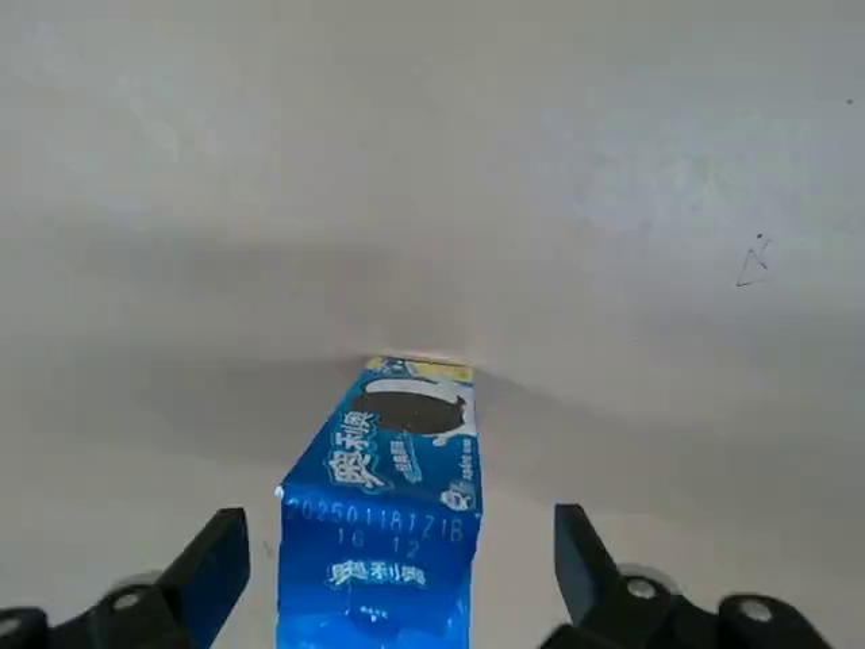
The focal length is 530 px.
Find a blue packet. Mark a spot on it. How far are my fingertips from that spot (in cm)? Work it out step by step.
Where the fingertips would meet: pixel (405, 510), depth ≈ 15.6 cm
Blue packet: pixel (384, 514), depth ≈ 15.3 cm
Forward = object depth - fingertip depth = 15.3 - 15.6 = -0.3 cm
Right of the fingertips ≈ -0.6 cm
Down from the fingertips ≈ 0.0 cm
Distance = √(forward² + right² + down²) = √((-0.3)² + (-0.6)² + 0.0²) = 0.7 cm
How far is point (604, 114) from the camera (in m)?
0.29
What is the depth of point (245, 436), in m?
0.33
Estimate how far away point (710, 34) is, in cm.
27.6
